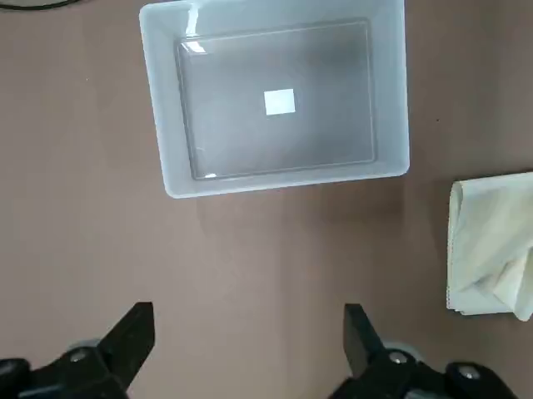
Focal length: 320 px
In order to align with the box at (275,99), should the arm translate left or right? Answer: right
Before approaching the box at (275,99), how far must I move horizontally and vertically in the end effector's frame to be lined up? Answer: right by 0.5 in / up by 6.7 in
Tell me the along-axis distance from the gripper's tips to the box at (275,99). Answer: around 14.9 in
